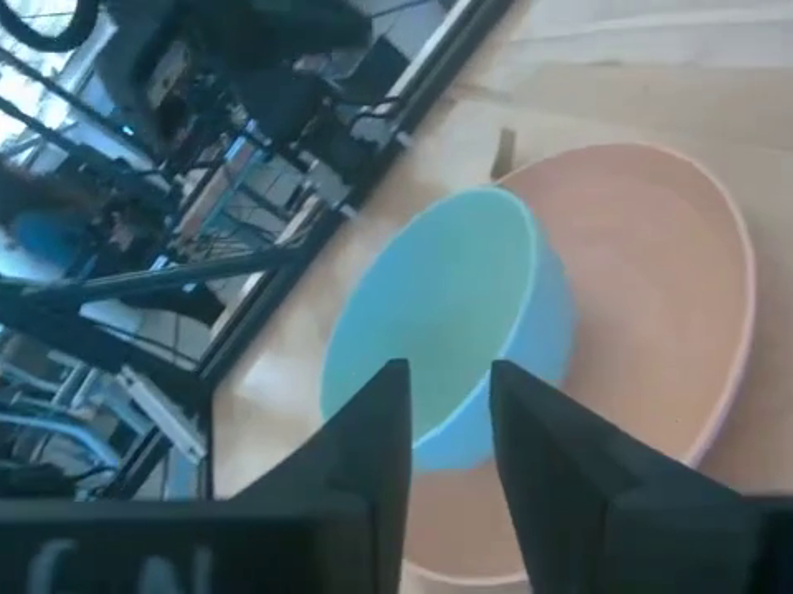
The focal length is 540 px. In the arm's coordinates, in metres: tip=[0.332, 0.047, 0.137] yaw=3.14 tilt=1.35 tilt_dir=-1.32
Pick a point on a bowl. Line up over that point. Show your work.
Bowl: at (445, 314)
Spot straight below the gripper: (777, 588)
Error right in the image ≈ -0.083 m
Error up in the image ≈ 0.159 m
Image right, in the arm's axes = (cos(yaw), sin(yaw)) = (cos(3.14), sin(3.14)) = (-1.000, 0.002)
Image up, in the arm's axes = (-sin(yaw), cos(yaw)) = (-0.002, -1.000)
Move = error right × image right + error up × image up = -0.083 × (-1.000, 0.002) + 0.159 × (-0.002, -1.000) = (0.083, -0.159) m
New position = tip + move = (0.332, 0.047) + (0.083, -0.159) = (0.415, -0.112) m
Distance to move = √(0.083² + (-0.159)²) = 0.179 m
Already lined up (within 0.02 m)? 0.179 ≥ 0.02, so no
